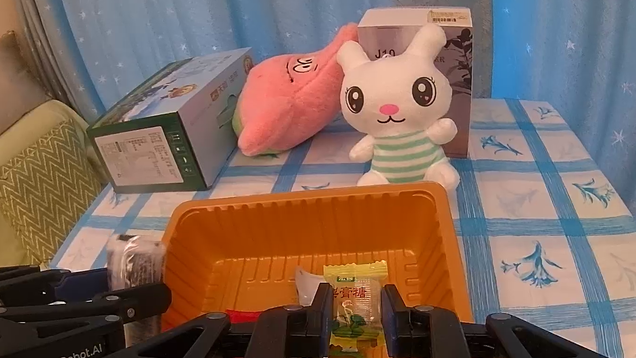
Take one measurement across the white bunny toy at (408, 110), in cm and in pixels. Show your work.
Physical size: about 11.4 cm
Edge pixels: (345, 118), (449, 106)
Size in the image = sqrt((449 - 345)^2 + (118 - 106)^2) = 105 px
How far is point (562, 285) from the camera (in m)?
0.29
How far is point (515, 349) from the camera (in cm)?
7.0
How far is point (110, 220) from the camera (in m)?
0.45
